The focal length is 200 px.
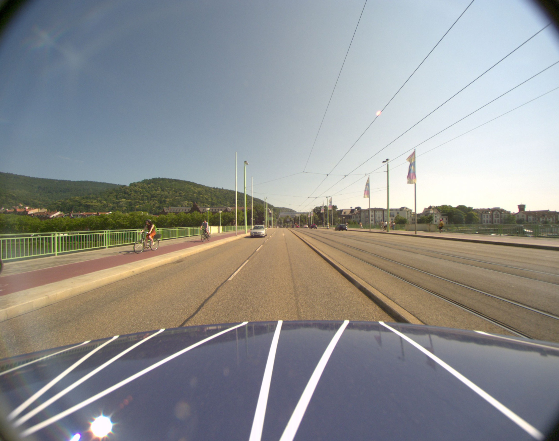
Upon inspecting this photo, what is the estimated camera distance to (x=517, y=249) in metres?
11.9

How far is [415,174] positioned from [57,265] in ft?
95.8

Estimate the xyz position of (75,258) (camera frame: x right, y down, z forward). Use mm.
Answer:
(-9257, 1612, 8868)

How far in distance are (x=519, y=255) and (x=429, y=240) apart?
772cm

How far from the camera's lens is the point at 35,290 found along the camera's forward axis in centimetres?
472

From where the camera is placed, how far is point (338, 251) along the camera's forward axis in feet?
34.5

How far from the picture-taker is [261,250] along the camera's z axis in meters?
12.2

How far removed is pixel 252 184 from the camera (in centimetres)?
3509

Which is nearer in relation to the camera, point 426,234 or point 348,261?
point 348,261

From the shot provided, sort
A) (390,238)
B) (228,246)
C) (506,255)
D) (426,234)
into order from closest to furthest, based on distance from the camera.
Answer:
(506,255), (228,246), (390,238), (426,234)

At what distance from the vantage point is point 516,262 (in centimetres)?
794

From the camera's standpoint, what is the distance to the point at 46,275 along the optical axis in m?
6.07

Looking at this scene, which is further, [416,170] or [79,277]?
[416,170]

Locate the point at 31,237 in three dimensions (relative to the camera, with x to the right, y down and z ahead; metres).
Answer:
(-9.91, 0.59, 7.81)

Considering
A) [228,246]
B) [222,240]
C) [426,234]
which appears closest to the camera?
[228,246]

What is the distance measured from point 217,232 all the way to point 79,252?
20981mm

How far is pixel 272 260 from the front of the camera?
29.3 ft

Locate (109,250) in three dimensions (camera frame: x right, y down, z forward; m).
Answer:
(-10.03, 1.61, 11.54)

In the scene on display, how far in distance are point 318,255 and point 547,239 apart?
61.2 feet

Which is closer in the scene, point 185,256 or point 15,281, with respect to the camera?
point 15,281

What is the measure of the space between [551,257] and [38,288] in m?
18.8

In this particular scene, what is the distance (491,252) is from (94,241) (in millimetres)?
21386

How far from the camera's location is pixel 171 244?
1460 cm
